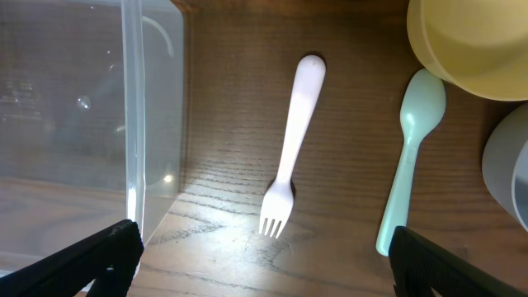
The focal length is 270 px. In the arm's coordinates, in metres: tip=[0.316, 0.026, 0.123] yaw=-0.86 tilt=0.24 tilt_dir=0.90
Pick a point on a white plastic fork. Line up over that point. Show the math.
White plastic fork: at (277, 203)
Going straight down, the gripper lands at: (269, 157)
Gap right in the image ≈ 0.007 m
Gap up in the image ≈ -0.038 m
Image right, in the arm's axes = (cos(yaw), sin(yaw)) = (cos(-0.86), sin(-0.86)) = (0.652, -0.758)
Image up, in the arm's axes = (-sin(yaw), cos(yaw)) = (0.758, 0.652)
Move = gap right × image right + gap up × image up = 0.007 × (0.652, -0.758) + (-0.038) × (0.758, 0.652) = (-0.024, -0.030) m
New position = tip + move = (0.316, 0.026) + (-0.024, -0.030) = (0.292, -0.004) m
Distance to move = √((-0.024)² + (-0.030)²) = 0.038 m
Lined up to begin with (within 0.02 m)? 0.038 ≥ 0.02, so no
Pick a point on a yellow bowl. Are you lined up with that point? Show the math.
Yellow bowl: at (468, 33)
Going straight down, the gripper lands at: (269, 157)
Gap right in the image ≈ 0.145 m
Gap up in the image ≈ 0.098 m
Image right, in the arm's axes = (cos(yaw), sin(yaw)) = (cos(-0.86), sin(-0.86)) = (0.652, -0.758)
Image up, in the arm's axes = (-sin(yaw), cos(yaw)) = (0.758, 0.652)
Move = gap right × image right + gap up × image up = 0.145 × (0.652, -0.758) + 0.098 × (0.758, 0.652) = (0.169, -0.046) m
New position = tip + move = (0.316, 0.026) + (0.169, -0.046) = (0.485, -0.020) m
Distance to move = √(0.169² + (-0.046)²) = 0.175 m
Lined up (within 0.02 m)? 0.175 ≥ 0.02, so no
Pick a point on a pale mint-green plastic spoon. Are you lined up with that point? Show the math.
Pale mint-green plastic spoon: at (422, 110)
Going straight down, the gripper lands at: (269, 157)
Gap right in the image ≈ 0.116 m
Gap up in the image ≈ 0.041 m
Image right, in the arm's axes = (cos(yaw), sin(yaw)) = (cos(-0.86), sin(-0.86)) = (0.652, -0.758)
Image up, in the arm's axes = (-sin(yaw), cos(yaw)) = (0.758, 0.652)
Move = gap right × image right + gap up × image up = 0.116 × (0.652, -0.758) + 0.041 × (0.758, 0.652) = (0.107, -0.061) m
New position = tip + move = (0.316, 0.026) + (0.107, -0.061) = (0.423, -0.035) m
Distance to move = √(0.107² + (-0.061)²) = 0.123 m
Lined up (within 0.02 m)? 0.123 ≥ 0.02, so no
